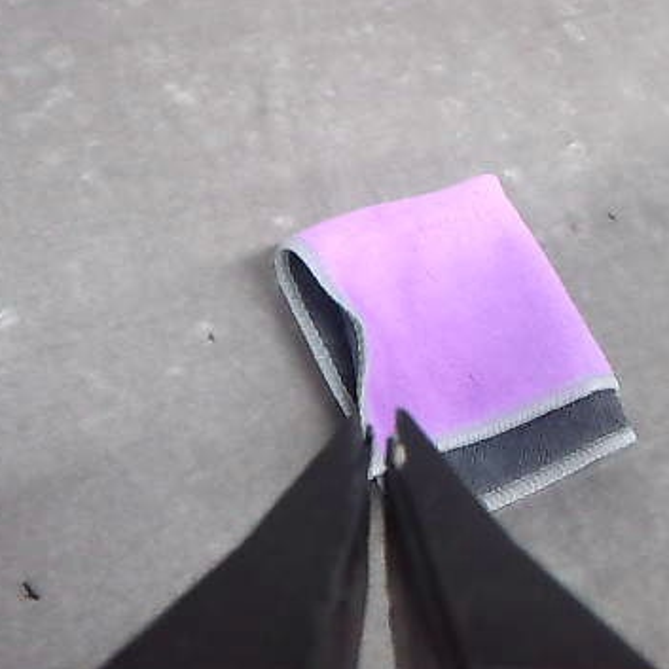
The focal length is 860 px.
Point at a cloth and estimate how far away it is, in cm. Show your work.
Location: (433, 307)
Endpoints: (383, 203), (528, 493)
Size in pixels = √((528 - 383)² + (493 - 203)²) = 324 px
Actual size ≈ 13.6 cm
Distance = focal length × actual size / size in pixels = 860 × 13.6 / 324 = 36.1 cm
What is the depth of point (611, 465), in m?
0.37
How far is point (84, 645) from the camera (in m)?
0.28
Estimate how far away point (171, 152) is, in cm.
41.3
